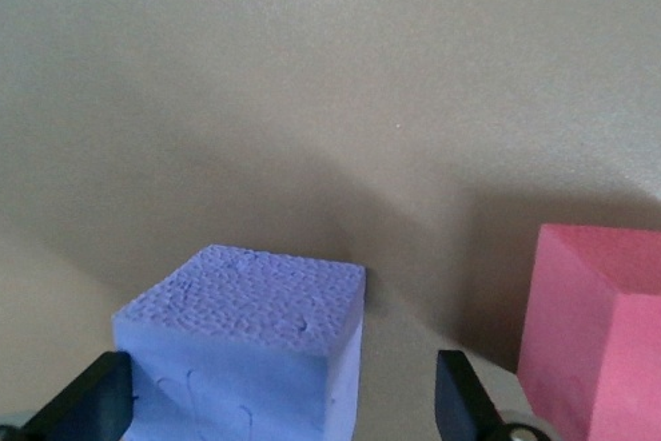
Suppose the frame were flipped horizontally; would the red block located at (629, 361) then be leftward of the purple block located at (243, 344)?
yes
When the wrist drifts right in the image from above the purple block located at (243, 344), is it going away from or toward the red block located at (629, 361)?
toward
